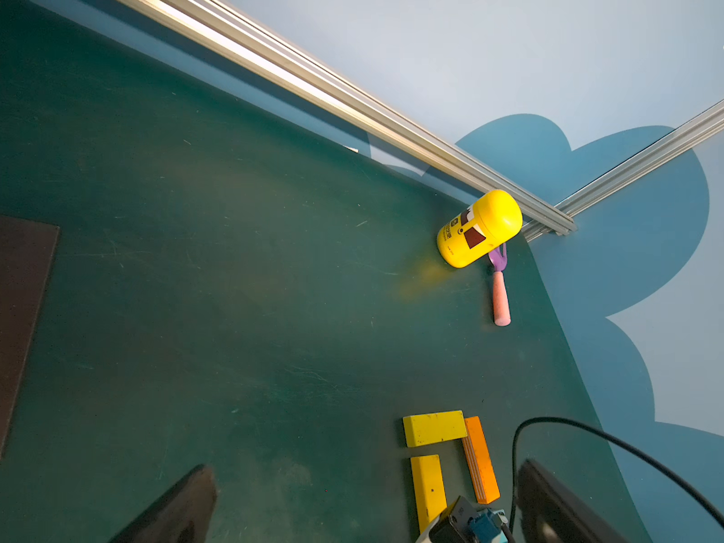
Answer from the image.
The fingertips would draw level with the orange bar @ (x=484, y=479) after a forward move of 15 centimetres.
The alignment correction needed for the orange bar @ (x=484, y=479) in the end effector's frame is 13 centimetres to the right and 25 centimetres down.
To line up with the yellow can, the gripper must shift right.
